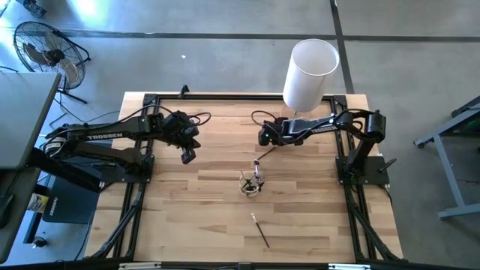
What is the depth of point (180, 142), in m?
0.848
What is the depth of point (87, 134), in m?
0.680
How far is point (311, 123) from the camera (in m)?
0.800
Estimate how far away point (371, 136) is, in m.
0.683
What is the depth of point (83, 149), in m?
0.761
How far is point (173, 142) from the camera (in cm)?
83.3
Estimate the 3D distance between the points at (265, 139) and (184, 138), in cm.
34.4
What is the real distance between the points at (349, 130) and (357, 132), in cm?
2.4
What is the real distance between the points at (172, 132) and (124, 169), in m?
0.328
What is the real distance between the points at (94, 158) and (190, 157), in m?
0.321
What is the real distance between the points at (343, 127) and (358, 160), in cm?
24.7
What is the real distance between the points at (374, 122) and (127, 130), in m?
0.730
